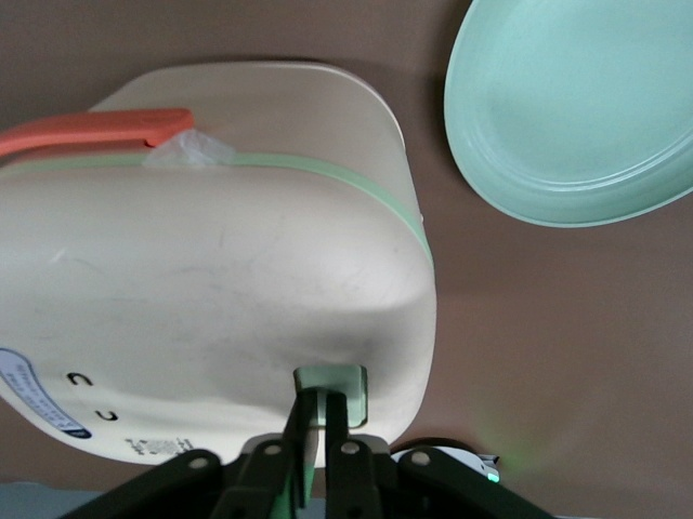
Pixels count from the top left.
<question>what is distance of the point at <146, 199> to the camera</question>
<answer>12.3 cm</answer>
<question>Where in the image do you see the button, and how far from the camera (in centimetres)?</question>
<answer><336, 376>, 14.8 cm</answer>
<question>Can you tell how far the point at <152, 322> is from the camera?</question>
<answer>13.2 cm</answer>
<question>Give a pixel on the dark oval label, and its distance along the optical axis in centimetres.</question>
<answer><34, 393>, 16.0 cm</answer>
